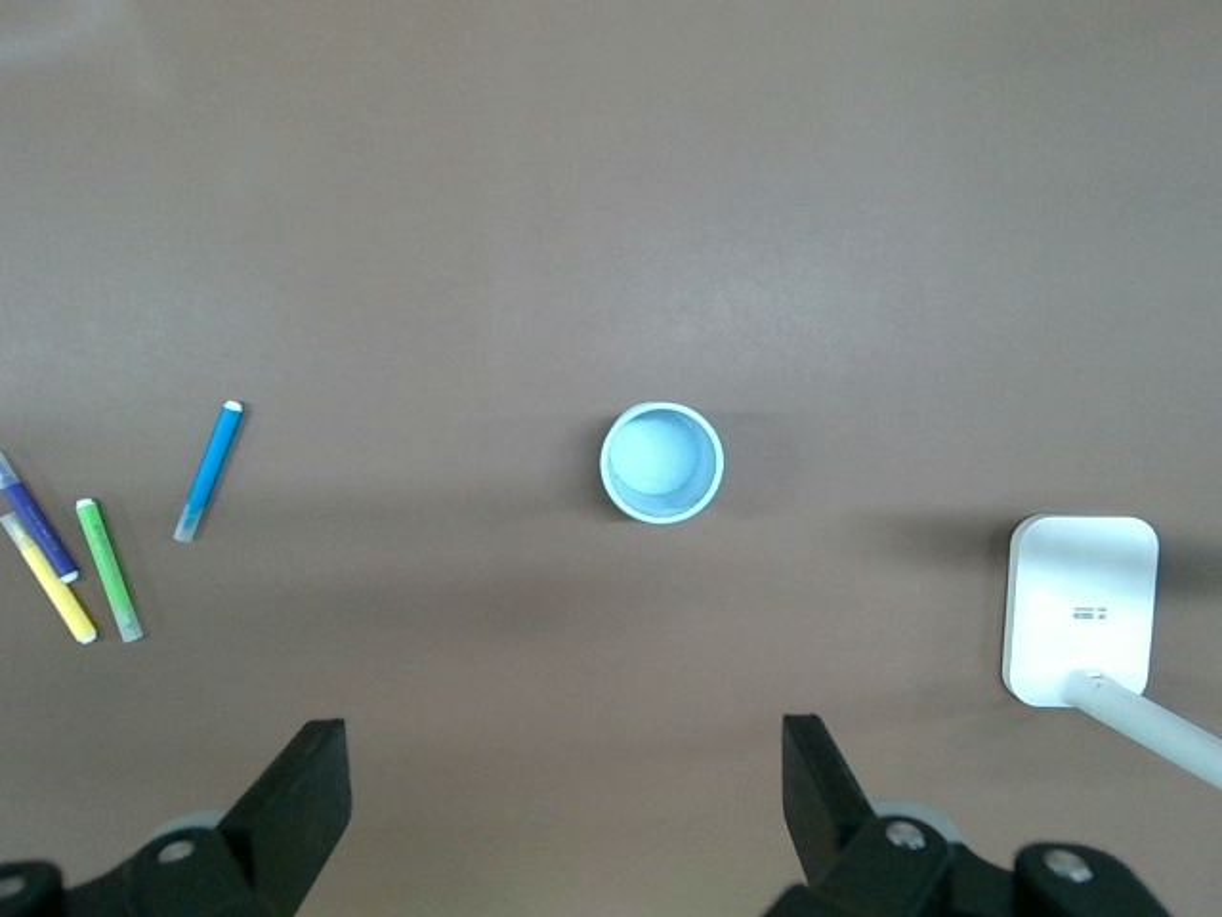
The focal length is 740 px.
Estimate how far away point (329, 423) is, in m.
0.641
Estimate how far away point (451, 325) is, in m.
0.631
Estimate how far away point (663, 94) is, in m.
0.608
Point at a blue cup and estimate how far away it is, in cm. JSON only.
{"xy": [663, 459], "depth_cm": 63.0}
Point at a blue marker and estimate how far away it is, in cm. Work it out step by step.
Position in the image: (231, 415)
Endpoints: (182, 542), (235, 401)
Apparent size = sqrt((235 - 182)^2 + (542 - 401)^2) = 151 px
True size ≈ 13.7 cm
Distance = focal length * true size / apparent size = 740 * 13.7 / 151 = 67.1 cm
